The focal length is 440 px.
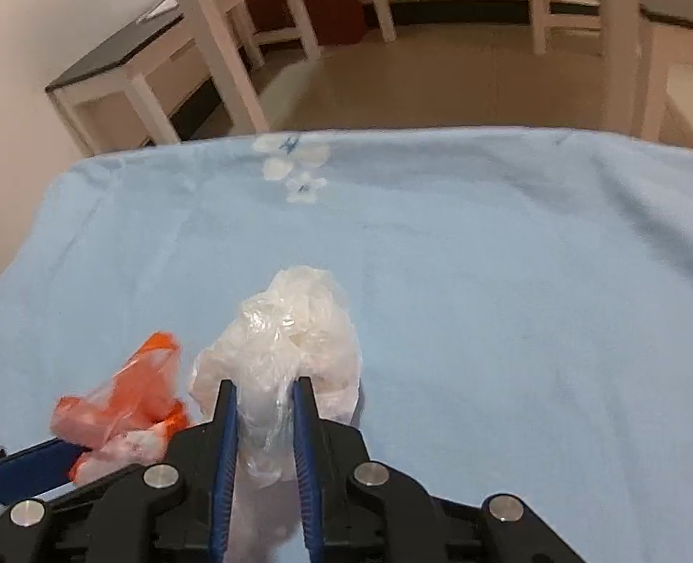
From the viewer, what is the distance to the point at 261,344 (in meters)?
0.12

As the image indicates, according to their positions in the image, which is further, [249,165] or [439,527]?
[249,165]

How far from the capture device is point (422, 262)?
19.4 cm

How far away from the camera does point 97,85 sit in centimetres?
77.8

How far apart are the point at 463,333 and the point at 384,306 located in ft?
0.12

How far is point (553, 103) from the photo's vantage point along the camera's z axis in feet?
3.49

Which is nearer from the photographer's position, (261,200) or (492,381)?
(492,381)

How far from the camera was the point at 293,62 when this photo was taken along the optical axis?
154.4 cm

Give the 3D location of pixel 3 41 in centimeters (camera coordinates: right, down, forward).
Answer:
(-77.3, -58.2, 67.8)

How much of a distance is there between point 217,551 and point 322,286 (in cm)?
9.0

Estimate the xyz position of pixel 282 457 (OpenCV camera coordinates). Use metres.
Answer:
(-0.018, 0.052, 0.122)

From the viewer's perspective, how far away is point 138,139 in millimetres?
1133

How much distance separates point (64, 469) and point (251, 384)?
0.286 feet

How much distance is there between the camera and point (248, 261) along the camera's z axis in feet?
0.72

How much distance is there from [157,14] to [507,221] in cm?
116.4

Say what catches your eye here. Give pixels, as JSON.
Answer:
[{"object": "crumpled clear plastic bag", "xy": [290, 326]}]

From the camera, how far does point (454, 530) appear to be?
7.2cm

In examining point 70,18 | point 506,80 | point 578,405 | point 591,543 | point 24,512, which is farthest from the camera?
point 506,80
